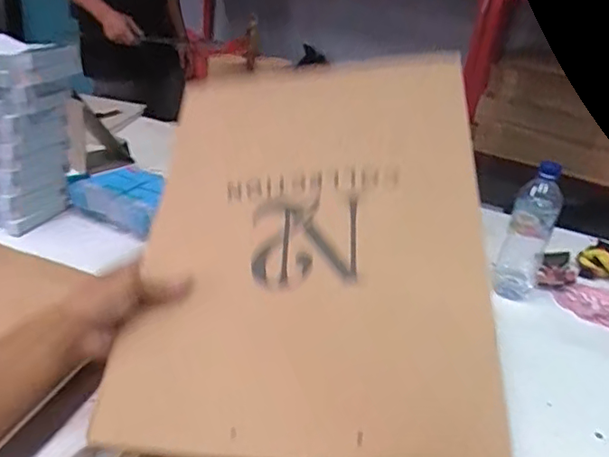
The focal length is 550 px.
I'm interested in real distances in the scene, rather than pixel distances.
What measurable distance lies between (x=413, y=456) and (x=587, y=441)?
0.335 m

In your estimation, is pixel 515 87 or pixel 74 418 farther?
pixel 515 87

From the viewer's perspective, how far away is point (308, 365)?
482 millimetres

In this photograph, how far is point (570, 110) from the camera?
1.703 m

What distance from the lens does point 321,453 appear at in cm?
44.4

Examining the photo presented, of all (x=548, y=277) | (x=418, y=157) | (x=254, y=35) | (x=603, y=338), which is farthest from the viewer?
(x=254, y=35)

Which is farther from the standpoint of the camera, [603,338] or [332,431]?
[603,338]

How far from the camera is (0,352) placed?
43.1 centimetres

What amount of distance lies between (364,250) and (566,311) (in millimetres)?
540

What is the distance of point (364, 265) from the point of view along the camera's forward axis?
20.32 inches

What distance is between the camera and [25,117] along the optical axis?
85.0cm

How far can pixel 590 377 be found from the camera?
753 millimetres

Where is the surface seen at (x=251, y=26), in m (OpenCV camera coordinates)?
(-0.208, -0.795, 2.164)

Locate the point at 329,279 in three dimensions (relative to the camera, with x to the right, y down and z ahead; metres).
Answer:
(0.023, 0.048, 0.514)

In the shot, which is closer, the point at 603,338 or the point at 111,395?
the point at 111,395

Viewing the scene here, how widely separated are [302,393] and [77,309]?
214 mm

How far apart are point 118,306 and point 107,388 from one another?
7.6 cm

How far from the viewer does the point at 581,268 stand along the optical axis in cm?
102.2

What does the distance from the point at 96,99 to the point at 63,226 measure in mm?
989

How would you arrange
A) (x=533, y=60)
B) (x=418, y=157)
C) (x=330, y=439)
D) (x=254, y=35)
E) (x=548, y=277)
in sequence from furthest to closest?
(x=254, y=35) > (x=533, y=60) > (x=548, y=277) > (x=418, y=157) > (x=330, y=439)

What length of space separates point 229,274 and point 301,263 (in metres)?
0.071

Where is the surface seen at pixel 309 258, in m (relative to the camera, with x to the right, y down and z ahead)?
(0.005, 0.029, 0.529)

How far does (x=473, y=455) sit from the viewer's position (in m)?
0.432
